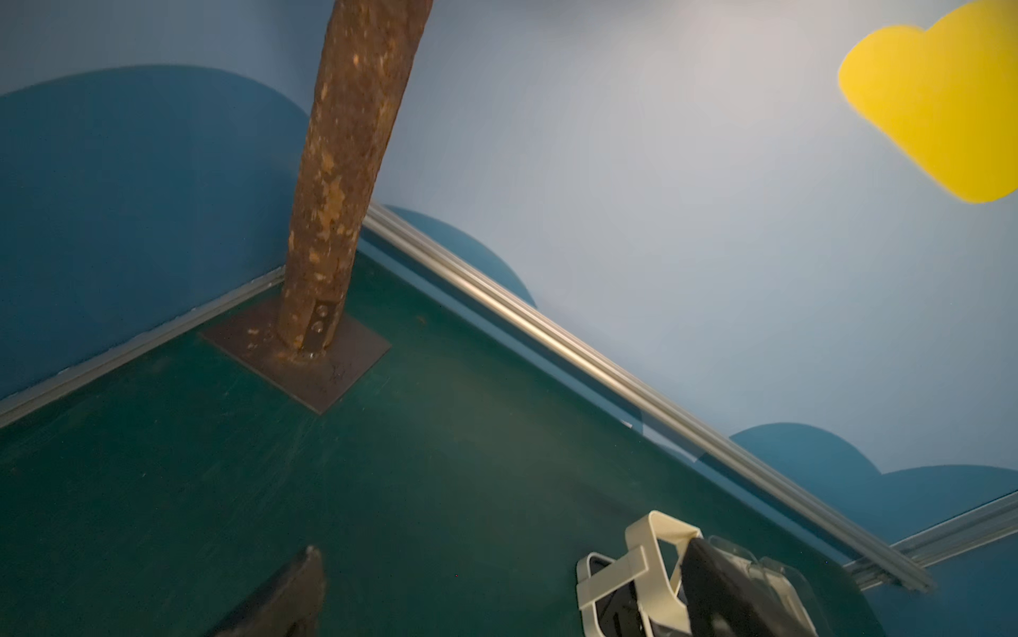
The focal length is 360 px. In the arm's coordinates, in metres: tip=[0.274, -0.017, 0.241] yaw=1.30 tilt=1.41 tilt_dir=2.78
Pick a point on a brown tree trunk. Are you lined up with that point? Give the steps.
Brown tree trunk: pixel (342, 166)
Going straight down, the gripper lands: below the picture
Offset right in the picture ≈ -0.119 m
Offset up in the picture ≈ 0.232 m
Picture right, in the arm's axes = (cos(yaw), sin(yaw)) = (cos(1.30), sin(1.30)) = (0.267, 0.964)
Picture up, in the arm's axes = (-sin(yaw), cos(yaw)) = (-0.964, 0.267)
Move = offset right * picture right + offset up * picture up = -0.119 * (0.267, 0.964) + 0.232 * (-0.964, 0.267) = (-0.255, -0.053) m
New position = tip + move = (0.274, -0.017) + (-0.255, -0.053) = (0.019, -0.070) m
Distance to move = sqrt((-0.255)^2 + (-0.053)^2) = 0.260 m
Lined up (within 0.02 m)? 0.260 >= 0.02, so no
